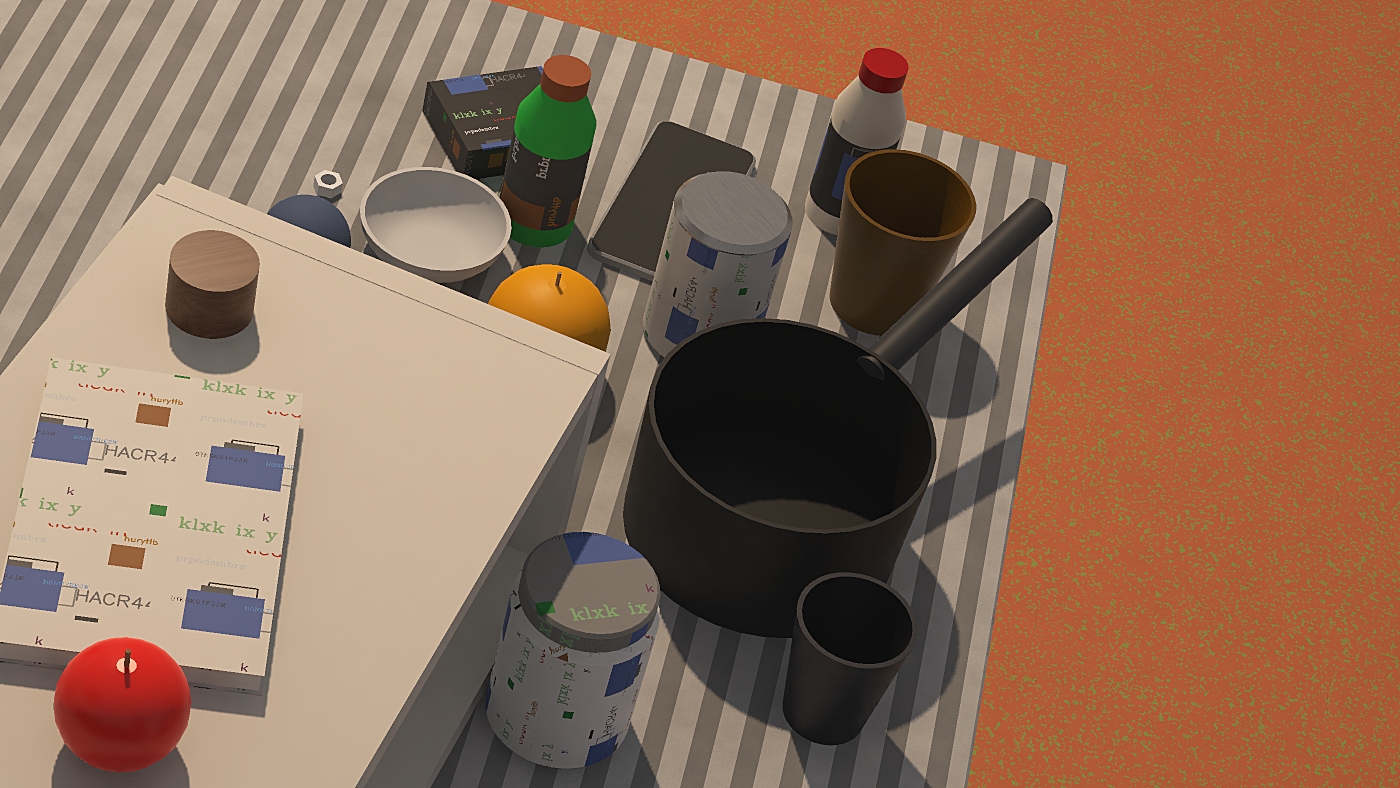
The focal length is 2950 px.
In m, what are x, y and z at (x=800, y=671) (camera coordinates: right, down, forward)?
(0.055, 0.153, 1.626)

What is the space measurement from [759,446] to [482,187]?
25.1 cm

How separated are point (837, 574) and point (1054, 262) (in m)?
1.81

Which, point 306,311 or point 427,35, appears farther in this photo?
point 427,35

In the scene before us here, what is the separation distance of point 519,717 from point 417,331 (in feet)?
0.70

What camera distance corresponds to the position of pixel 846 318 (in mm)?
1907

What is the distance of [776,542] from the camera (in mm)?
1647

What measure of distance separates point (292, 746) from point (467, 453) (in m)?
0.21

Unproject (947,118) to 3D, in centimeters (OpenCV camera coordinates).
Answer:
(29.7, -33.1, 354.6)

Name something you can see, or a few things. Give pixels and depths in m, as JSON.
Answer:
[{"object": "nut", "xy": [325, 180], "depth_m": 1.901}, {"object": "cylinder", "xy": [212, 284], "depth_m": 1.522}]

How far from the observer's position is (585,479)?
176.6 cm

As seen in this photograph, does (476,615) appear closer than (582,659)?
No

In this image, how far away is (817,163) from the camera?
6.420ft

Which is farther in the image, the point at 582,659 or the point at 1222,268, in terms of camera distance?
the point at 1222,268

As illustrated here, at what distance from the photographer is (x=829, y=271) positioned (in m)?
1.94

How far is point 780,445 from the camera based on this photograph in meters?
1.81

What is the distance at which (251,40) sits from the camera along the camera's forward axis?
6.521 feet

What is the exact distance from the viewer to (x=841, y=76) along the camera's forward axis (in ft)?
11.69
